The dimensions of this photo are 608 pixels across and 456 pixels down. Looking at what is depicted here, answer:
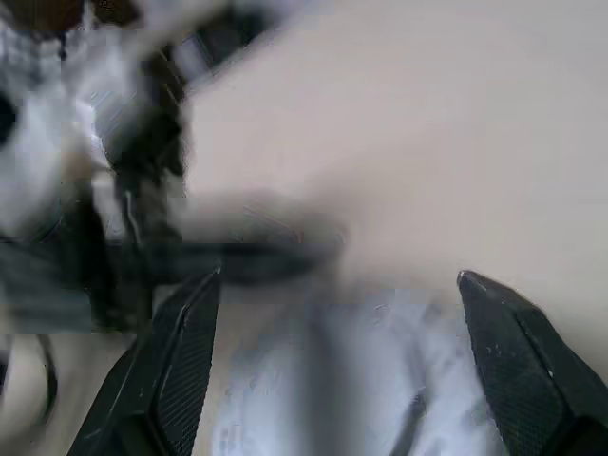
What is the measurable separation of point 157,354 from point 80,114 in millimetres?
94

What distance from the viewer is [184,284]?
94mm

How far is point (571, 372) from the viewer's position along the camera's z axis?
0.215ft

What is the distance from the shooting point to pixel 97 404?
6.2cm

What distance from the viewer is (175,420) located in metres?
0.068

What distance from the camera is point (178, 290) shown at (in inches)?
3.55

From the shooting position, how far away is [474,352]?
0.310 ft

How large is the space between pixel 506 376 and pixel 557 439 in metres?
0.016

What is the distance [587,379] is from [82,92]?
0.506 feet

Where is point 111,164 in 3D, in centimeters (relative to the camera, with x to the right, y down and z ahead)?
(-6.4, -2.1, 12.7)

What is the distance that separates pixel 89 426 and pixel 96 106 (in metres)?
0.103

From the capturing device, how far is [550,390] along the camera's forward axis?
0.064m

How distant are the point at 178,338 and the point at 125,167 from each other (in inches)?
3.13

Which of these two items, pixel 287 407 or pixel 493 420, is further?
pixel 287 407

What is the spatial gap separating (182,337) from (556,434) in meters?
0.069

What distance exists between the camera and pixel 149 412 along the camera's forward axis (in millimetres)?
61

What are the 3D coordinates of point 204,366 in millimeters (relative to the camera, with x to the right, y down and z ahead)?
(-22, 33, 86)

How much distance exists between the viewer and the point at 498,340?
0.082 metres

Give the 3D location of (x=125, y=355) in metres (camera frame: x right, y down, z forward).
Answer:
(-0.033, 0.025, 0.071)
